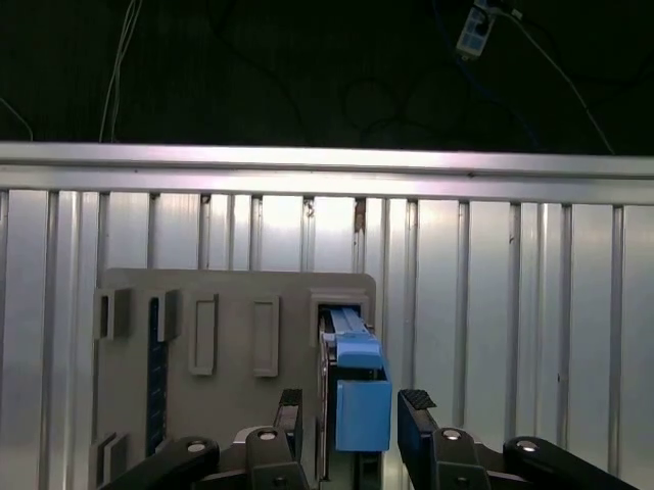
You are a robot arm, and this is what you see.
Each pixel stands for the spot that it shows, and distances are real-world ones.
Euclidean distance point (119, 240) to point (612, 112) = 134.2 cm.
point (186, 239) observed depth = 31.4 cm.
point (462, 381) distance from viewpoint = 31.1 cm.
point (612, 112) distance to camera = 114.3 cm.
which farther point (47, 19) or point (646, 167) = Point (47, 19).
